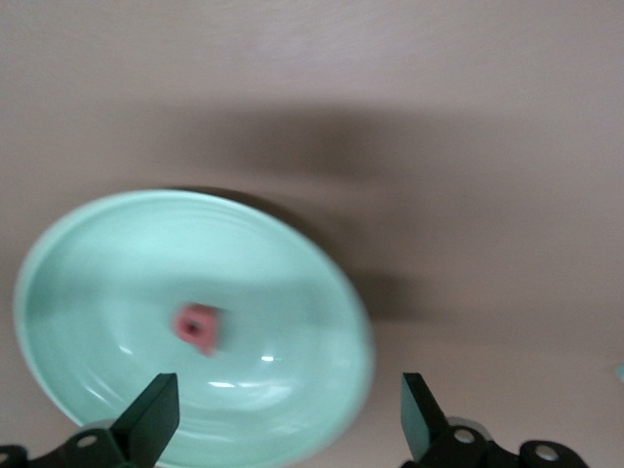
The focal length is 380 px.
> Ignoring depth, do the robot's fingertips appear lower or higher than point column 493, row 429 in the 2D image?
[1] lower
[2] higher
[2] higher
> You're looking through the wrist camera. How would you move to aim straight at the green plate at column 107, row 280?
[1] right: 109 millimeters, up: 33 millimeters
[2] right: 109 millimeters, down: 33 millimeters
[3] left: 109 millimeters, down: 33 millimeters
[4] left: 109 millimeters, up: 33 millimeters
[4] left: 109 millimeters, up: 33 millimeters
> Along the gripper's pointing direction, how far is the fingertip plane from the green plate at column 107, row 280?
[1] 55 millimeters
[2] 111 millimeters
[1] 55 millimeters
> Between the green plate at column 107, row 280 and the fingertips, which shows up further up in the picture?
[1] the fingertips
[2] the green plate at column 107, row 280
[2] the green plate at column 107, row 280
